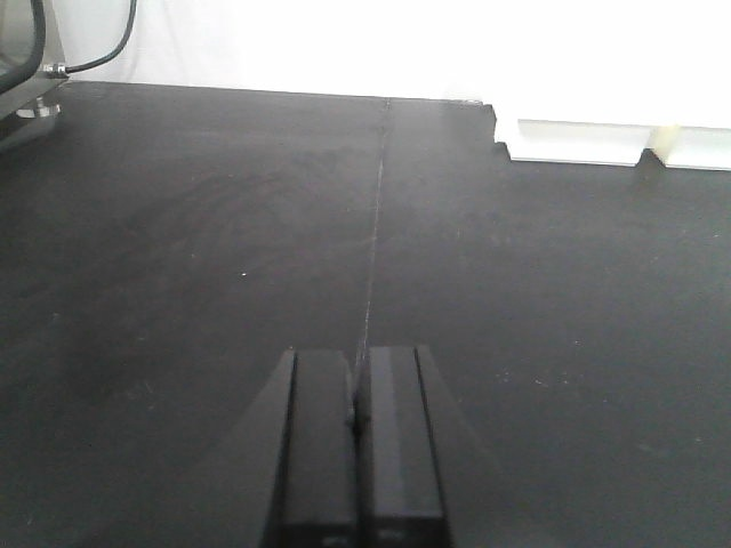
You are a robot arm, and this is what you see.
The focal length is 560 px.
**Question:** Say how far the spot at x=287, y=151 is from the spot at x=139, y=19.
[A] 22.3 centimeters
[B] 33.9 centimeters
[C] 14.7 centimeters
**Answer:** B

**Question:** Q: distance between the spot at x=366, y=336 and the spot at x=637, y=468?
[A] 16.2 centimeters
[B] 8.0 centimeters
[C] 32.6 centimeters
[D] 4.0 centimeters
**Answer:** A

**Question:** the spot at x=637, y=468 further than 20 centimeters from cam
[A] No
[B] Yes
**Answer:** B

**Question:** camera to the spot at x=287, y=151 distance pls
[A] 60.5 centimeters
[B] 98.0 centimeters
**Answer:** A

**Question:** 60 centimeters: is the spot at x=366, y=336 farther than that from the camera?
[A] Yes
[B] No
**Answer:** B

